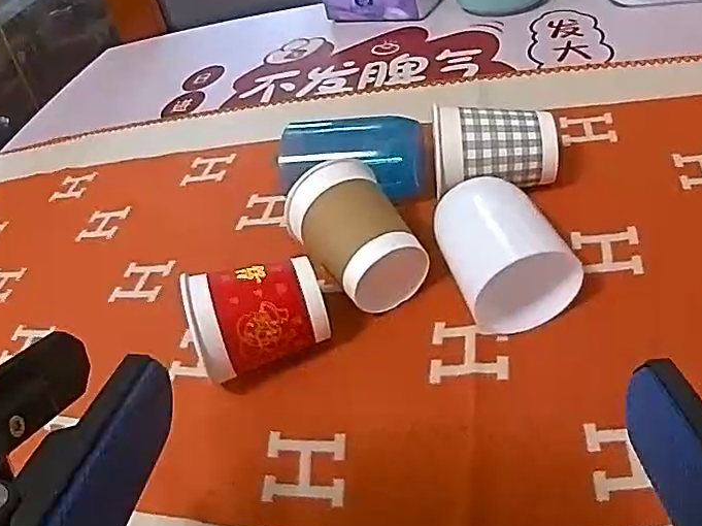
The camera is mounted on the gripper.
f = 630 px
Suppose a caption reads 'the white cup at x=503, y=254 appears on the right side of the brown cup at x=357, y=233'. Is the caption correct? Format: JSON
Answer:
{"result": "yes"}
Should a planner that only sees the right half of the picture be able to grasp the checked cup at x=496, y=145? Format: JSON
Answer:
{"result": "yes"}
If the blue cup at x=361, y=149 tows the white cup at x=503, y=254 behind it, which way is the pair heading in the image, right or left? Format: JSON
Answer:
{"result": "left"}
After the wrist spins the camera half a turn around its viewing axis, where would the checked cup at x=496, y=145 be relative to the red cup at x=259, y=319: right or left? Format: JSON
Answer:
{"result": "left"}
